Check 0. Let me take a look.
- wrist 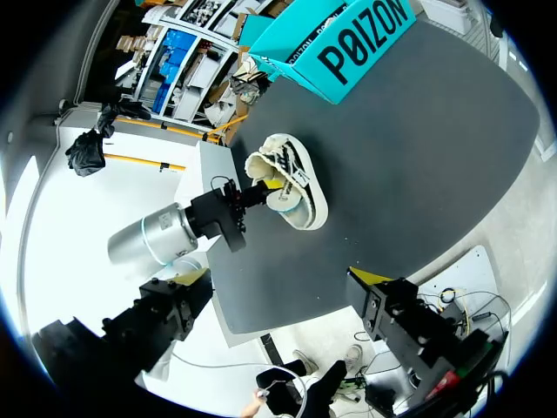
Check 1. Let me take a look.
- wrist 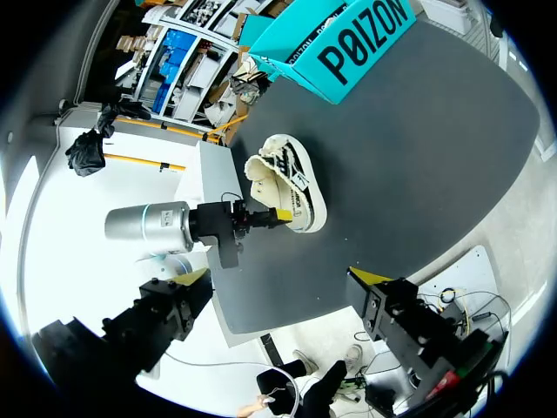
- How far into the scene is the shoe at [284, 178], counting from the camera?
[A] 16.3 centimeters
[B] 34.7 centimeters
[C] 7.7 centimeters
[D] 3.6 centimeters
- B
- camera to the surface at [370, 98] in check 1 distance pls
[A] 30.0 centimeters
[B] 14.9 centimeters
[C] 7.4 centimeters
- A
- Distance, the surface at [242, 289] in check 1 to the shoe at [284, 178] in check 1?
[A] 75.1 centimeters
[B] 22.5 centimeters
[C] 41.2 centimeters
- C
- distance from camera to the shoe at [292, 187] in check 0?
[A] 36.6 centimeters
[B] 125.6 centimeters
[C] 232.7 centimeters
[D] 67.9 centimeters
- A
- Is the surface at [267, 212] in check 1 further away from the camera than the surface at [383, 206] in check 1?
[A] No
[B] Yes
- B
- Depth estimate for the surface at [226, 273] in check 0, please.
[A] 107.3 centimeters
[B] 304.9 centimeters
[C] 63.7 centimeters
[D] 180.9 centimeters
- C
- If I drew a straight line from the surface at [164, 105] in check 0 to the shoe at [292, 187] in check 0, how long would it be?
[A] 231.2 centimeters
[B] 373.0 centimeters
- A
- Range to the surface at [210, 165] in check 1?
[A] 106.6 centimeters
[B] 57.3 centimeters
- B
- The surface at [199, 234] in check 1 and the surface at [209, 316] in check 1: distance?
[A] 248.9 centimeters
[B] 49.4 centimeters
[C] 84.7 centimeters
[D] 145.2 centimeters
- D
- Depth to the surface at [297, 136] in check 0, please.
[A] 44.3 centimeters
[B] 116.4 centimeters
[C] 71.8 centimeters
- A
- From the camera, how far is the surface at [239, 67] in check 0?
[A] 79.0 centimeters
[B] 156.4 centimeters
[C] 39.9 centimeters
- B
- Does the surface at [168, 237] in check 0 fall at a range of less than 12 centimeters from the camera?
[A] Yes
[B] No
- B
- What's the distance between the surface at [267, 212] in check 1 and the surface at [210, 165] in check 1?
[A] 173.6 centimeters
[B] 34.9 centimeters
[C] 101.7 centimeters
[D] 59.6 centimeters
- B
